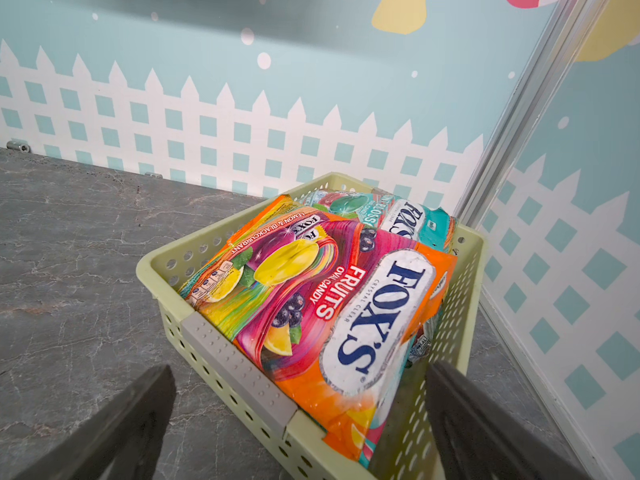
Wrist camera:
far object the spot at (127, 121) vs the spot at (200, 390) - the spot at (127, 121)
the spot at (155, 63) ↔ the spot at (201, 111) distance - 9.2 cm
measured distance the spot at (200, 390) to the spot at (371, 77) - 44.1 cm
